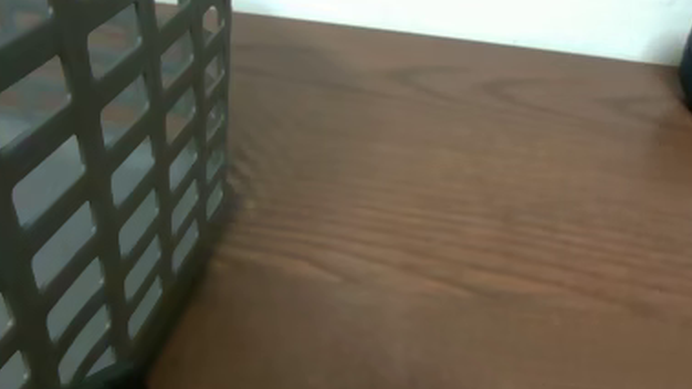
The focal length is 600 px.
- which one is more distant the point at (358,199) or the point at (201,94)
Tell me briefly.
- The point at (358,199) is deeper.
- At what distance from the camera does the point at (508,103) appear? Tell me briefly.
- Close to 18.9 inches.
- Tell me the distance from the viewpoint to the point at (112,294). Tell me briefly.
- Roughly 8.4 inches from the viewpoint.
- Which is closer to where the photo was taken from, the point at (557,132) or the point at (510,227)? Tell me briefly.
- the point at (510,227)
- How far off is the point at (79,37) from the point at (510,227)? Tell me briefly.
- 10.5 inches
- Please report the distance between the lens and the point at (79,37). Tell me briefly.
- 6.4 inches or so.
